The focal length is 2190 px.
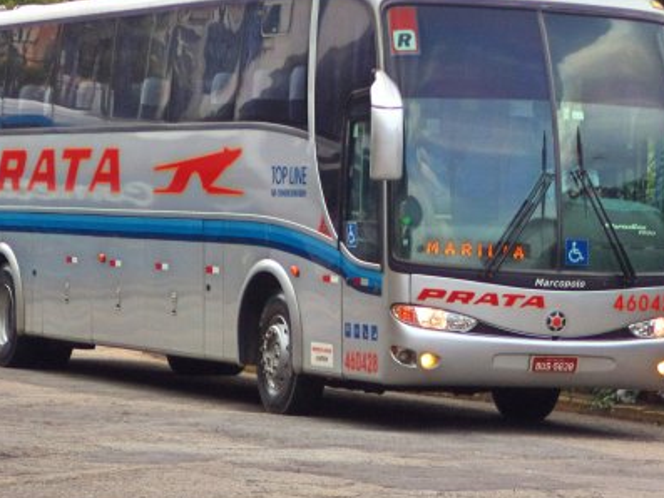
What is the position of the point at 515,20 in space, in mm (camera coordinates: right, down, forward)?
(1418, -1760, 16882)

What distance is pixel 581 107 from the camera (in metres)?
16.7

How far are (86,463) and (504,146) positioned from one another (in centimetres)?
466

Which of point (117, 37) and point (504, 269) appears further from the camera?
point (117, 37)

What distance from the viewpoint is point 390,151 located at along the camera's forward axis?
1581 cm

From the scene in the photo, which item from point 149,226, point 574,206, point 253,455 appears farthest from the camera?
point 149,226

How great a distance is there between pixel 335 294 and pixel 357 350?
534mm

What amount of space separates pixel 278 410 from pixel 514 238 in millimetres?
2761

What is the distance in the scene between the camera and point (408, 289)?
1624 centimetres

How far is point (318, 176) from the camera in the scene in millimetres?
17330

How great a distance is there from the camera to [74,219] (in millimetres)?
21817

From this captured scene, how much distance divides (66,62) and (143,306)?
3189mm

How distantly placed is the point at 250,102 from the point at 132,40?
2832mm

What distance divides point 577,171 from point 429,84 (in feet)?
4.27

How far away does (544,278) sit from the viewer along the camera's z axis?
16337 mm

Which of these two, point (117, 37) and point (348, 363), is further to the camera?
point (117, 37)

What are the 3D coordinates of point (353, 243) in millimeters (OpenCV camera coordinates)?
(166, -45, 16769)

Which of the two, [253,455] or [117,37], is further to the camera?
[117,37]

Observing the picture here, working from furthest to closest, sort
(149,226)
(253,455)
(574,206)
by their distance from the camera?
(149,226) > (574,206) > (253,455)

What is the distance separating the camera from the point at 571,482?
13.1 m

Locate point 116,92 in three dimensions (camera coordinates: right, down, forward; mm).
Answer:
(-2066, -1497, 21069)

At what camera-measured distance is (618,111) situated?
16.9 metres

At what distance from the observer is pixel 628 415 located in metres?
19.1
